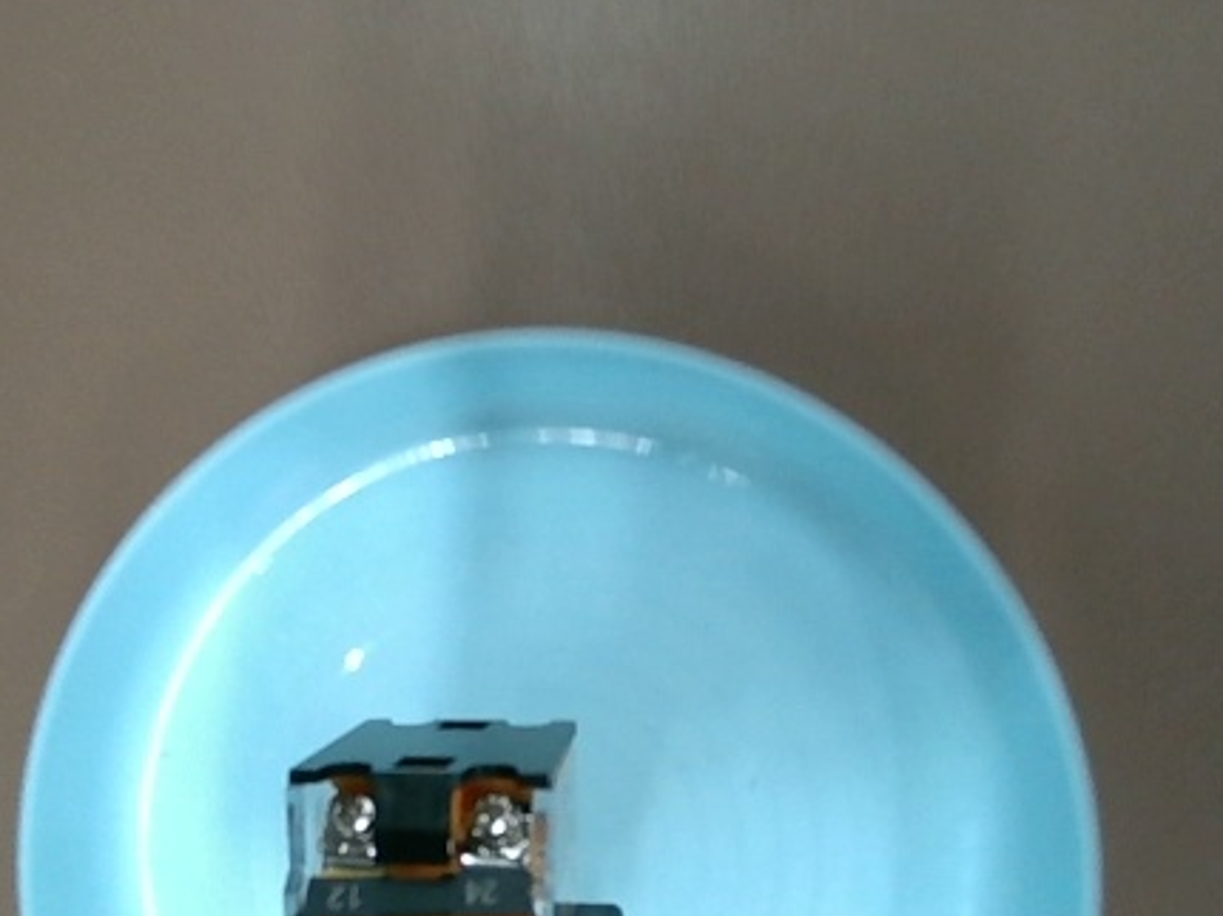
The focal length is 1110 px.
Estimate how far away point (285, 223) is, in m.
0.218
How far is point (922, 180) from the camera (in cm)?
20.8
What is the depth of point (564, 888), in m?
0.143
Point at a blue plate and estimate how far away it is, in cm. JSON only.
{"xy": [615, 533], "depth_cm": 20.3}
